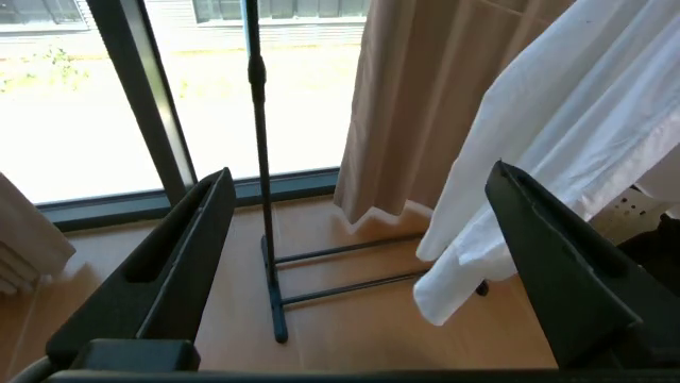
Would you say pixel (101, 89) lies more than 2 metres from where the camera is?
no
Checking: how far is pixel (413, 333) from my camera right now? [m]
Approximately 1.162 metres.
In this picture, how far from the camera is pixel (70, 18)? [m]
About 0.869 metres from the camera.
